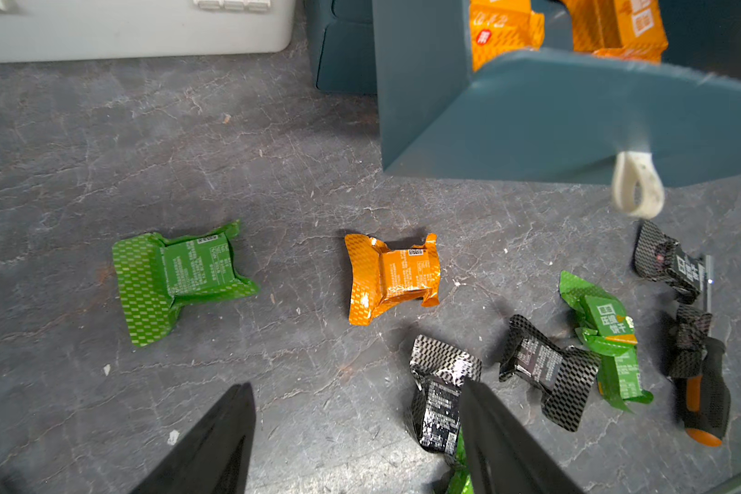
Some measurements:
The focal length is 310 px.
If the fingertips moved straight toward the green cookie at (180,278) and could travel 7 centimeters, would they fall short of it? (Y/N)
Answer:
Y
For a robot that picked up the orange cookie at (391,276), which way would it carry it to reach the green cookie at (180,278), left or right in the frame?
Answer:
left
